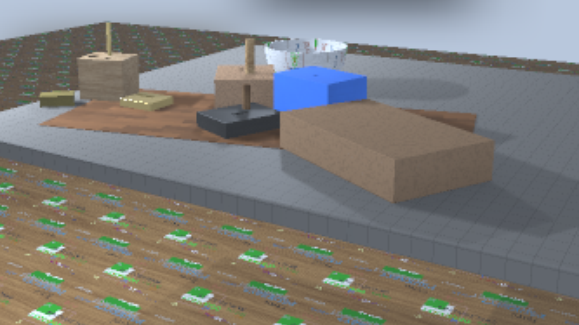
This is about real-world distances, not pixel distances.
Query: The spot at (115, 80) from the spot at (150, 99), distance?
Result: 0.084 m
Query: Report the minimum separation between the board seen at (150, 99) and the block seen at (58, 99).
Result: 0.084 m
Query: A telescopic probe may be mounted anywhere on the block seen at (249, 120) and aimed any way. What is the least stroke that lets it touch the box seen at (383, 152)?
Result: 0.078 m
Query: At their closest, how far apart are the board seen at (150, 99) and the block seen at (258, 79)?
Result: 0.079 m
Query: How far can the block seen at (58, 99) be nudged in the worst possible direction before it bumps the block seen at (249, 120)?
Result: 0.272 m
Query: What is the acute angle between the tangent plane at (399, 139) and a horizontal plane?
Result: 0°
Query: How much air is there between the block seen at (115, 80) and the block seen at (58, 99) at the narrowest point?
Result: 0.010 m
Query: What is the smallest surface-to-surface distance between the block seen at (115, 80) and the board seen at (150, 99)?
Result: 0.013 m
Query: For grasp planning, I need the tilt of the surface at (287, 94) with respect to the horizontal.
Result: 90°
